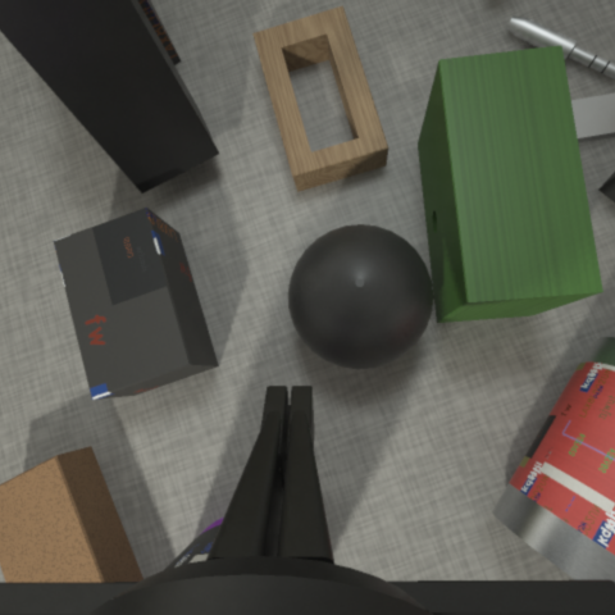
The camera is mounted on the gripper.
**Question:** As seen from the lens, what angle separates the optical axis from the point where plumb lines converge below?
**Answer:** About 11 degrees.

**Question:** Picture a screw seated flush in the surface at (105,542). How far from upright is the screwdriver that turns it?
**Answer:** About 90 degrees.

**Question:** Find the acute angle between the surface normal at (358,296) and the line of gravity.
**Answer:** About 9 degrees.

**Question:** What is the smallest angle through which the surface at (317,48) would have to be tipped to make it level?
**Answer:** About 90 degrees.

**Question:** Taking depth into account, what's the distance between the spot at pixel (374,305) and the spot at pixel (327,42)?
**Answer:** About 167 mm.

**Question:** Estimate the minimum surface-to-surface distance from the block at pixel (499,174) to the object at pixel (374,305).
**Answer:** About 7 mm.

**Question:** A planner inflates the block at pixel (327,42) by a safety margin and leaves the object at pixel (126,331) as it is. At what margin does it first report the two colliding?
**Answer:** About 71 mm.

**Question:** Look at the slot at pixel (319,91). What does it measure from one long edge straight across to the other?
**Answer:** About 26 mm.

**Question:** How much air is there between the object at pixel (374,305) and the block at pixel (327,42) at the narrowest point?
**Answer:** About 41 mm.

